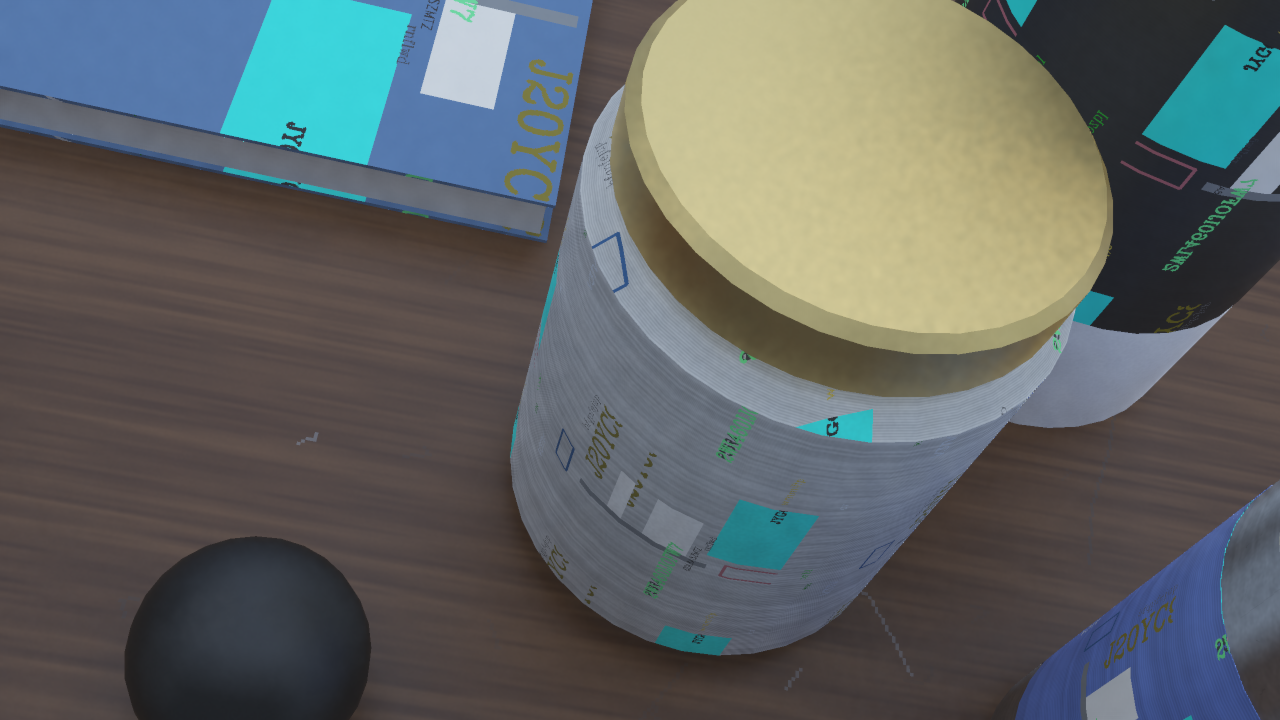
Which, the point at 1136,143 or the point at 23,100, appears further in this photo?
the point at 23,100

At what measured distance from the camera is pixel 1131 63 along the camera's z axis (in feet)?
0.749

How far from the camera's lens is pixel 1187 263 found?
0.844ft

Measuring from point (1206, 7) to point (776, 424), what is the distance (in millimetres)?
103

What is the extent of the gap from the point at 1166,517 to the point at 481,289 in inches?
6.53

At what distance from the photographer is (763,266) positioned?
6.82 inches

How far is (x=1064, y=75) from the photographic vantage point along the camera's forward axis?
239 millimetres

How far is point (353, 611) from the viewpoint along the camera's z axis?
0.219 m

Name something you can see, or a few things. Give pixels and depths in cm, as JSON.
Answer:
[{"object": "jar", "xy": [795, 307], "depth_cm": 17.2}]

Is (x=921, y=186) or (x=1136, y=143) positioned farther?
(x=1136, y=143)

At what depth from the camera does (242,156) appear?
297 mm

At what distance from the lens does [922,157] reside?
0.191m

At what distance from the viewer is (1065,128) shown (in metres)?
0.201

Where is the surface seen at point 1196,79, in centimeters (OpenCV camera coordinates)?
(9.5, -4.8, 22.3)

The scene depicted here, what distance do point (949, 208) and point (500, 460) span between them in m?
0.122

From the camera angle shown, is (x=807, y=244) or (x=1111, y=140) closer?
(x=807, y=244)

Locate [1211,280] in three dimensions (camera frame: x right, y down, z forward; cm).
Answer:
(11.5, -1.6, 26.4)

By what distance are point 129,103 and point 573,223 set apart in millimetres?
136
